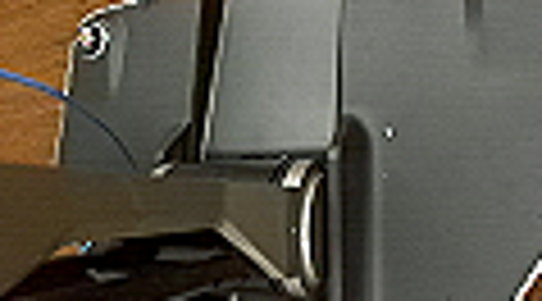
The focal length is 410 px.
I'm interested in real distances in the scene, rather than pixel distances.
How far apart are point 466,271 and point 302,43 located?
0.313 metres

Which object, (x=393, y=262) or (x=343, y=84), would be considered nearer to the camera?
(x=393, y=262)

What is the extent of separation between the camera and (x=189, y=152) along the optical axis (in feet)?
1.669

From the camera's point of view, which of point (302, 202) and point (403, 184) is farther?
point (403, 184)

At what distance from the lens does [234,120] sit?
520 mm

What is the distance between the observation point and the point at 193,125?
20.21 inches

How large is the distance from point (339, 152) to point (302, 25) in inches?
7.43

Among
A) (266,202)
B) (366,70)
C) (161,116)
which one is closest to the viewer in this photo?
(266,202)

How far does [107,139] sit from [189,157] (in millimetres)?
136

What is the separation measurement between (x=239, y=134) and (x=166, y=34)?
6.74 inches

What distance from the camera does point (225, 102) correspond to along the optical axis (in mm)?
532

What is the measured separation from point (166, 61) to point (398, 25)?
297 mm

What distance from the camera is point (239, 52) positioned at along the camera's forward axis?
0.543 m

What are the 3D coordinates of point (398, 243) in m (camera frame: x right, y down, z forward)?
(0.120, 0.088, 0.381)

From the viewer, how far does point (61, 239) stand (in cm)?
18.0

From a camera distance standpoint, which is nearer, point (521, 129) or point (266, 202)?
point (266, 202)

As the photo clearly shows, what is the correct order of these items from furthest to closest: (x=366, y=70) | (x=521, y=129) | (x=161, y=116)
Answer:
(x=161, y=116) > (x=366, y=70) > (x=521, y=129)

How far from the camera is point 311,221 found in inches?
13.68

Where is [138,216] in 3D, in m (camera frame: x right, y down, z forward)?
(-0.066, 0.033, 0.214)

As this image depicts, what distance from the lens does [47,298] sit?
200 mm

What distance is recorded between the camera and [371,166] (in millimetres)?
403

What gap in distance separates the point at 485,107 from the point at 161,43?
1.317ft

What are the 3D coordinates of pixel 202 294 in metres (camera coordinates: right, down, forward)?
(-0.073, 0.155, 0.455)
